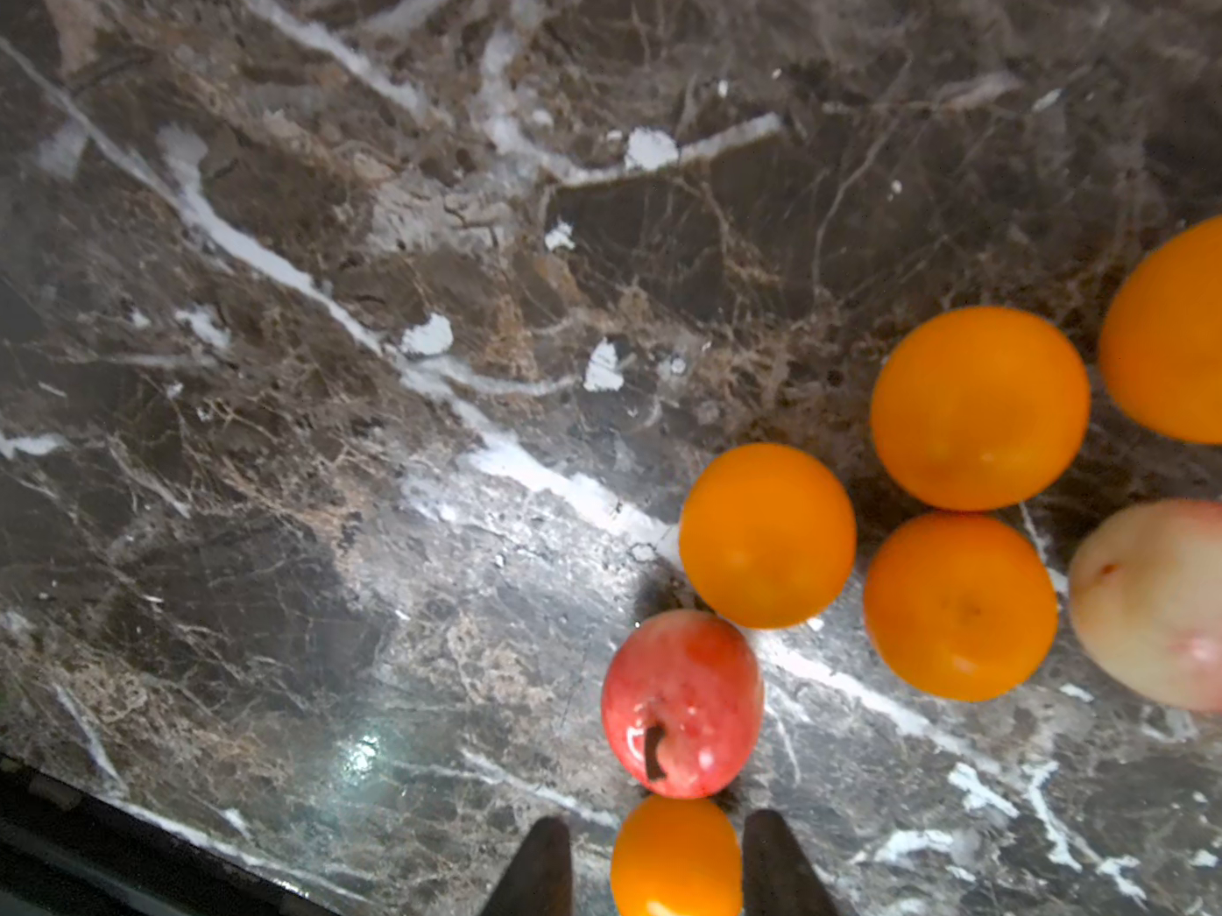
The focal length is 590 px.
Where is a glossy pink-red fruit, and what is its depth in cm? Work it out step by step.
Location: (686, 687)
Opposite edges: (603, 688), (761, 719)
Apparent size = √((761 - 603)² + (719 - 688)²) = 161 px
Actual size ≈ 3.2 cm
Distance from the camera = focal length · actual size / apparent size = 590 · 3.2 / 161 = 11.7 cm
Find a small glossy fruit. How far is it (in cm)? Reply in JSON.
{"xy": [984, 391], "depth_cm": 9.2}
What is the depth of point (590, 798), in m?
0.164
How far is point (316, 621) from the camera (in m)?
0.157
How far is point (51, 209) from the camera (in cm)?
13.1
